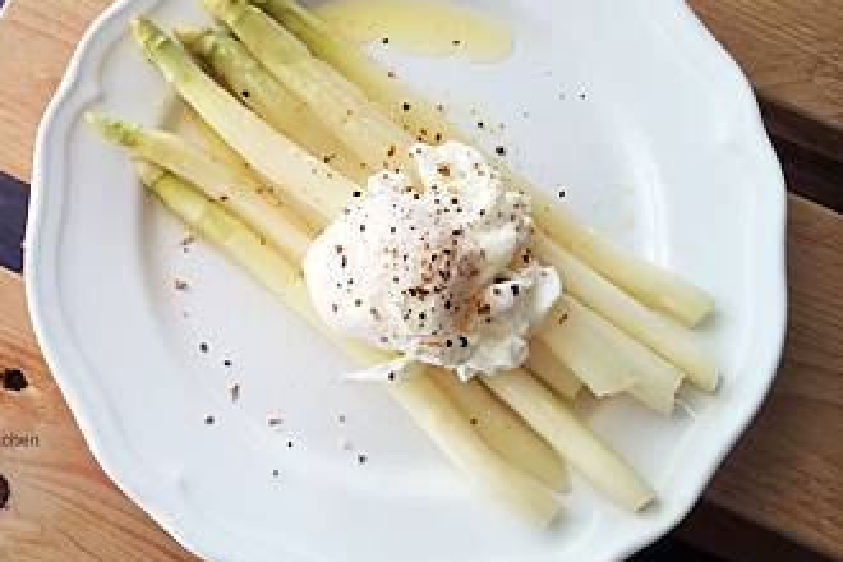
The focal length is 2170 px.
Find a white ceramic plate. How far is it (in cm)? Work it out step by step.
Pixel: (563, 126)
Edges: (134, 499), (685, 8)
Apparent span = sqrt((685 - 134)^2 + (499 - 8)^2) = 738 px
True span ≈ 26.2 cm
Distance = focal length * true span / apparent span = 2170 * 26.2 / 738 = 77.0 cm
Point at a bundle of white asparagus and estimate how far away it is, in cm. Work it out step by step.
Pixel: (312, 172)
Edges: (139, 19), (650, 489)
Apparent span = sqrt((650 - 139)^2 + (489 - 19)^2) = 694 px
True span ≈ 24.8 cm
Distance = focal length * true span / apparent span = 2170 * 24.8 / 694 = 77.5 cm
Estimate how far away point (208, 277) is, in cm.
77.8
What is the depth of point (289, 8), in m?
0.801
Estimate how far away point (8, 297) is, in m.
0.784
